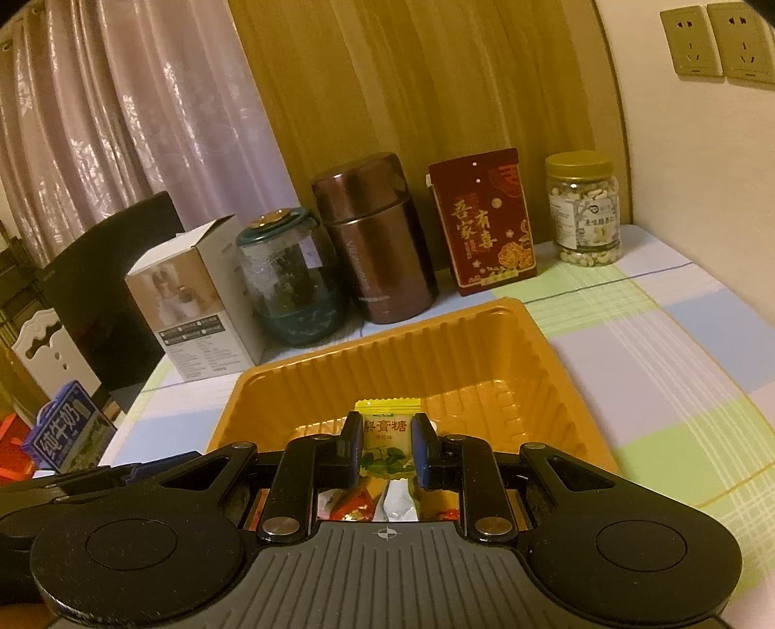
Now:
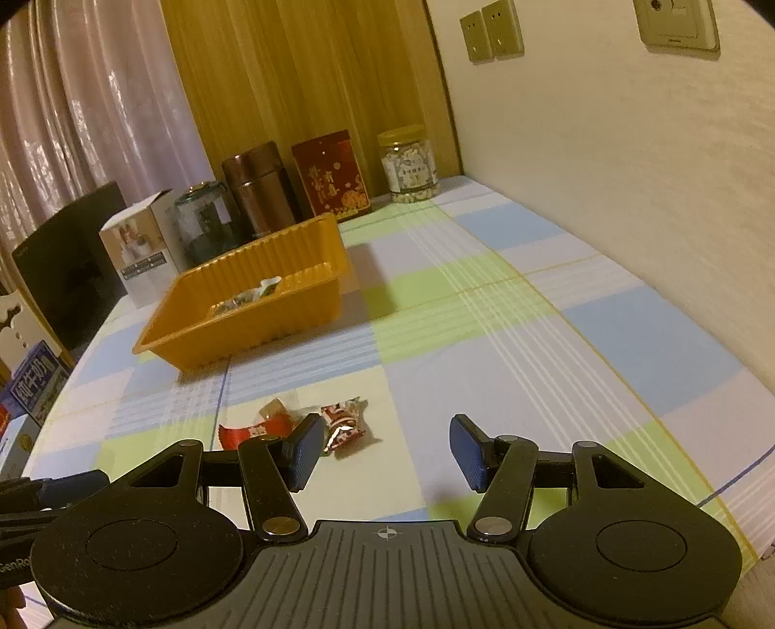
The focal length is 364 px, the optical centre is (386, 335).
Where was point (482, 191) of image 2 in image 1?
[677, 261]
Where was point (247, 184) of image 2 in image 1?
[354, 222]
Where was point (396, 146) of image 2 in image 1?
[575, 182]
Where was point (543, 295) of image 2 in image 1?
out of view
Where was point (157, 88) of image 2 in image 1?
[220, 82]
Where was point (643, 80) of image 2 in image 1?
out of view
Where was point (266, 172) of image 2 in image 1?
[385, 205]
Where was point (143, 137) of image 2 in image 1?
[205, 138]
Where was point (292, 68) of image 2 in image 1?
[416, 46]
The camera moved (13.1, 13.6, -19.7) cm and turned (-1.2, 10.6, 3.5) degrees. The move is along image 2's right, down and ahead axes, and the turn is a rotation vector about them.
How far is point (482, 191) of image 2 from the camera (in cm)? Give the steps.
Match in image 1: (677, 261)
Lens distortion: too large to triangulate
Depth ≈ 62.5 cm
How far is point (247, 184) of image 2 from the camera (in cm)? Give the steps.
Match in image 1: (354, 222)
Lens distortion: too large to triangulate
Depth ≈ 57.5 cm
